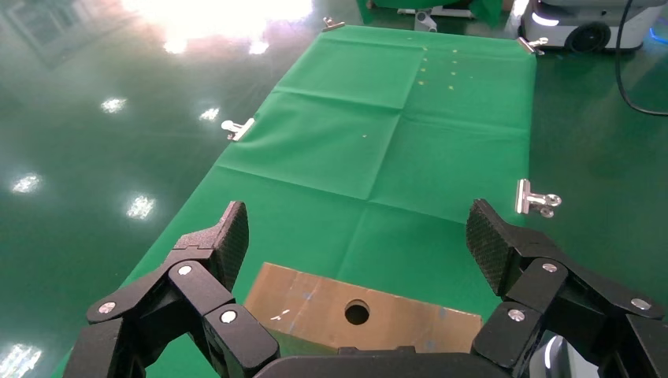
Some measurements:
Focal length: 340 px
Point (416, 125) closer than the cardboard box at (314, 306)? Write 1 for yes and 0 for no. 0
